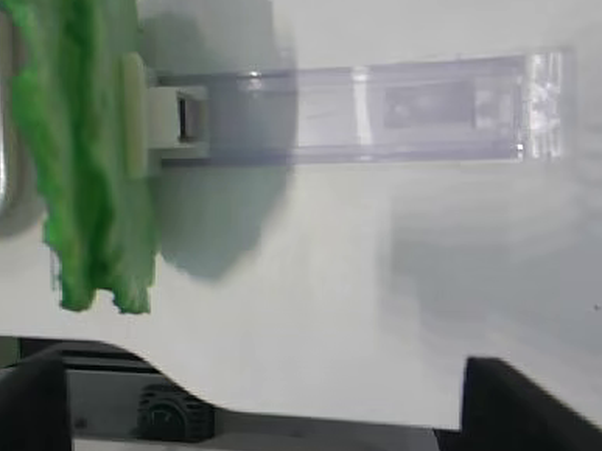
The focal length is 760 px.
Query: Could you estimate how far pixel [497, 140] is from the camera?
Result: 26.7cm
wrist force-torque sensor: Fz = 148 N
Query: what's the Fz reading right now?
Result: 148 N
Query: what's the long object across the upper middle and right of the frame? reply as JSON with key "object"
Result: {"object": "clear plastic rail or holder"}
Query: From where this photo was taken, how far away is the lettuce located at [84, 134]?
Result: 18.7cm
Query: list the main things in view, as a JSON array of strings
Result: ["green ruffled leaf", "clear plastic holder with a white end piece", "white surface", "dark gripper fingers"]
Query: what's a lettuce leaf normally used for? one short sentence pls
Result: It's normally eaten, often in salads or sandwiches.
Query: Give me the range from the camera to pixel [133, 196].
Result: 23.1cm
